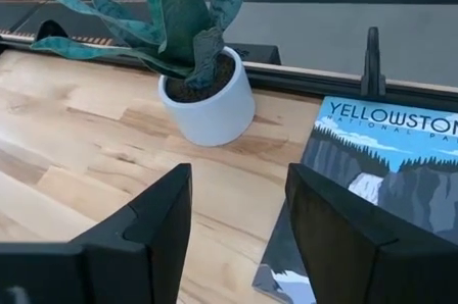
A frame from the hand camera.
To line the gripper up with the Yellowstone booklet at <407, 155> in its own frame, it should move 18 cm to the right and 8 cm down.
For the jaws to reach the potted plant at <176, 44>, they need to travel 4 cm to the left, 2 cm up and 19 cm forward.
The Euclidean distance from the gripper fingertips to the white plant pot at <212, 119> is 25 cm.
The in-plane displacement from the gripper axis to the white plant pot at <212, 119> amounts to 1 cm to the left and 7 cm down.
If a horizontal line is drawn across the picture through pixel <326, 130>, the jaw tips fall below it.
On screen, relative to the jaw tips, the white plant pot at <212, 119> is higher.
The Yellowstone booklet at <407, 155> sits 27 cm from the gripper's fingertips.
